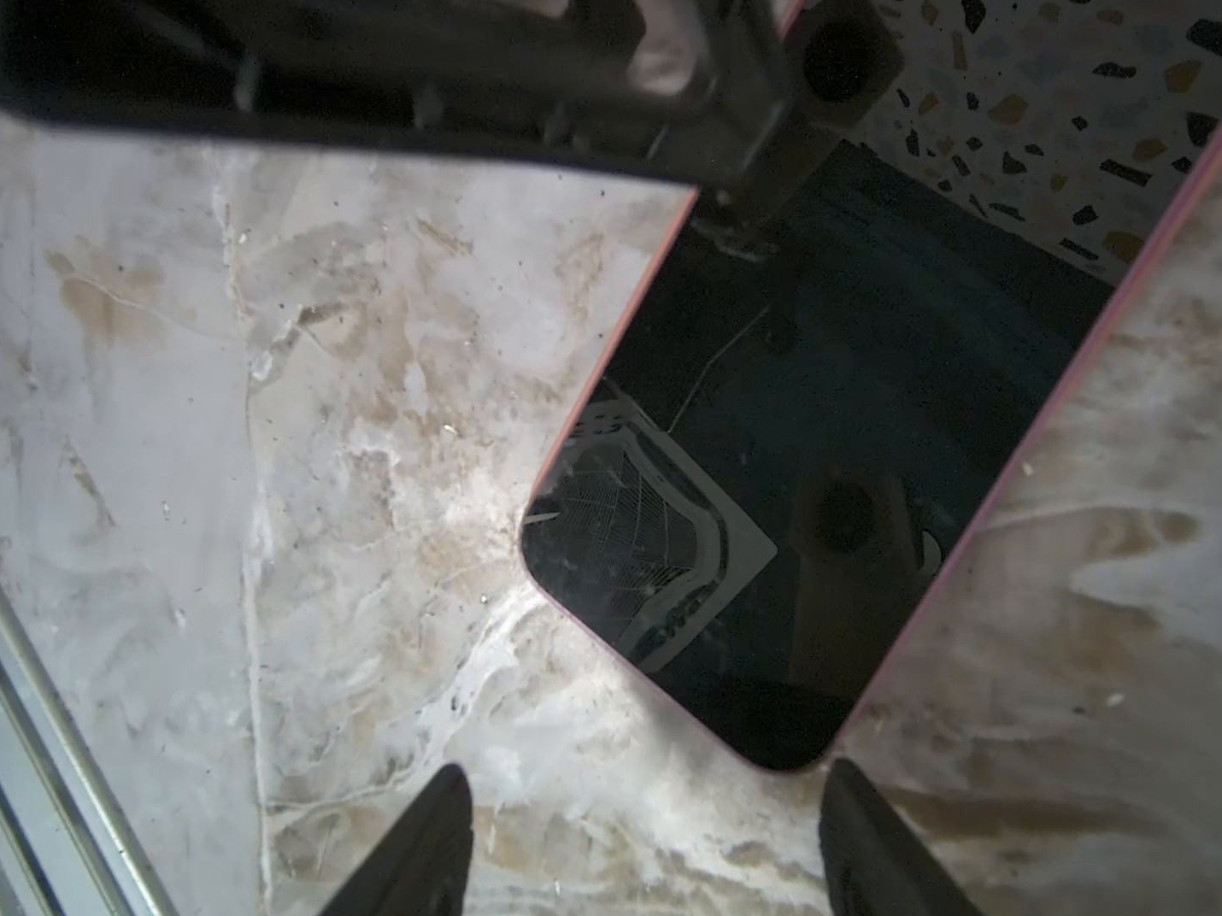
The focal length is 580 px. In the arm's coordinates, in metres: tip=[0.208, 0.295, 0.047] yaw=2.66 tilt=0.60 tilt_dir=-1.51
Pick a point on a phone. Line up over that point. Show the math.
Phone: pixel (813, 490)
Going straight down, the gripper lands at: (692, 719)
Gap right in the picture ≈ 0.026 m
Gap up in the picture ≈ 0.047 m
Picture right, in the arm's axes = (cos(yaw), sin(yaw)) = (cos(2.66), sin(2.66)) = (-0.886, 0.463)
Picture up, in the arm's axes = (-sin(yaw), cos(yaw)) = (-0.463, -0.886)
Move = gap right × picture right + gap up × picture up = 0.026 × (-0.886, 0.463) + 0.047 × (-0.463, -0.886) = (-0.045, -0.030) m
Target = tip + move = (0.208, 0.295) + (-0.045, -0.030) = (0.163, 0.265) m
Distance to move = √((-0.045)² + (-0.030)²) = 0.054 m
Already lined up (within 0.02 m)? 0.054 ≥ 0.02, so no
